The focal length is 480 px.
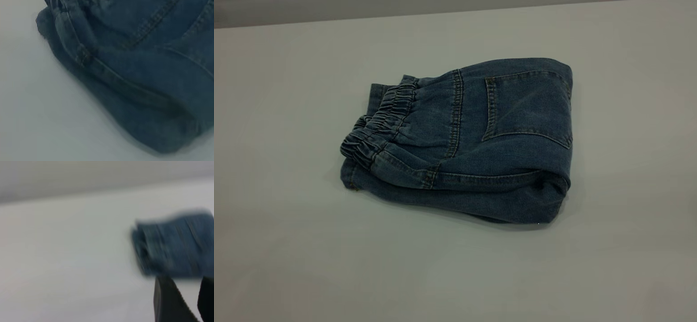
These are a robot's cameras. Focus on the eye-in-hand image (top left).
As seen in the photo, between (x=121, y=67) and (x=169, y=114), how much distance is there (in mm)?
71

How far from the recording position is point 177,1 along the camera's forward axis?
0.555 metres

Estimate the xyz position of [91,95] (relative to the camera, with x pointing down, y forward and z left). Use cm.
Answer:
(1.8, 55.1, 1.8)

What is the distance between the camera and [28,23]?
0.637 m

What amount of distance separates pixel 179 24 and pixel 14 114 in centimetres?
21.2

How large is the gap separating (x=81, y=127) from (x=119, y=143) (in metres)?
0.049

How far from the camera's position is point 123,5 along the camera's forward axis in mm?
562

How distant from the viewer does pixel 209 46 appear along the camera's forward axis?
0.499m

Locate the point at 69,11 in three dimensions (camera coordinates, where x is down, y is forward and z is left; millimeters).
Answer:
(-76, 548, 41)

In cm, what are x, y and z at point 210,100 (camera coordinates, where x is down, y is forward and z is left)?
(1.9, 46.2, -10.1)

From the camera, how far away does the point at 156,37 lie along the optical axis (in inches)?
20.90

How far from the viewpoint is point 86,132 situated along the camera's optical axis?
52.3 cm

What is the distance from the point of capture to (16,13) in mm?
650

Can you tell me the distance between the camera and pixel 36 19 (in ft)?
1.979

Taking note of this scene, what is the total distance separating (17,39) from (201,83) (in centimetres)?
26.2

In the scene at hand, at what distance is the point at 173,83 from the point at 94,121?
111 millimetres

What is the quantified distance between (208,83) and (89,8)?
0.173 metres

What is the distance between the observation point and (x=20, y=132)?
0.535 metres
